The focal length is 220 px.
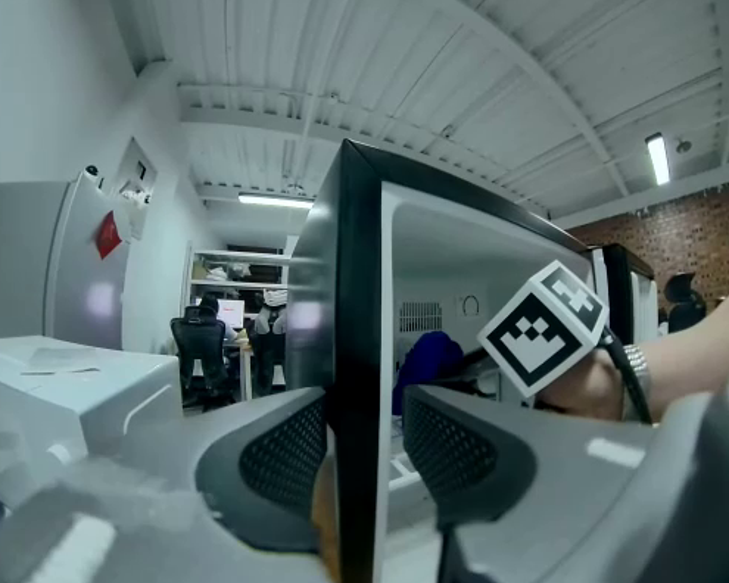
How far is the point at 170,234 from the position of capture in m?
1.954

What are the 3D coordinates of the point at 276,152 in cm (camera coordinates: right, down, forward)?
(-105.8, -165.4, 225.3)

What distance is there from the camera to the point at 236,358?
2296mm

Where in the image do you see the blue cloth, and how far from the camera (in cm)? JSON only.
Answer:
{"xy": [429, 361], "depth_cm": 23.7}

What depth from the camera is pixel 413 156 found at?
2224 mm

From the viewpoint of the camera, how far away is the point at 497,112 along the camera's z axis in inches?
59.57

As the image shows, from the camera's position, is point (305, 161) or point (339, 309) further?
point (305, 161)

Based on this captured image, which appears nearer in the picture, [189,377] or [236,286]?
[189,377]

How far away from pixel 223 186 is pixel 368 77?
2.736 m

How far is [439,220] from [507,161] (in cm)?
308.0

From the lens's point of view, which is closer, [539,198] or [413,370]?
[413,370]

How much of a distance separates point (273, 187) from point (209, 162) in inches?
39.04

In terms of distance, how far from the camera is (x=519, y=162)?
85.54 inches

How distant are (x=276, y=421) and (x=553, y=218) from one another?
5.037 meters

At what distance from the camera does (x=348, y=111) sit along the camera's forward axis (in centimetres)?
168.8

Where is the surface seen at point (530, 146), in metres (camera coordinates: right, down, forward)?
(1.881, -1.593, 1.853)

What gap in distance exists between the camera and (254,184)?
2.922 meters

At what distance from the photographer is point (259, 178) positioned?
2780mm
